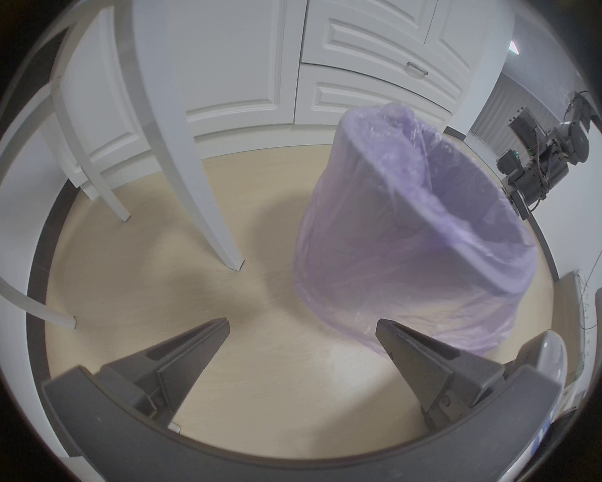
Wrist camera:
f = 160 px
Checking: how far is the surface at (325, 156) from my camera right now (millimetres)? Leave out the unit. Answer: 501
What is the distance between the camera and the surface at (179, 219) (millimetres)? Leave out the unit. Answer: 323
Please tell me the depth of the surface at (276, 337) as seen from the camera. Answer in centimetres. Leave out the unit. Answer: 23.4
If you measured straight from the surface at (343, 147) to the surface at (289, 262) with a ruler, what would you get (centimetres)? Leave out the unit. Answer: 23.3
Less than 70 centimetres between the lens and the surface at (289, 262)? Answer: yes
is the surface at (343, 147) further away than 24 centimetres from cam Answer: no
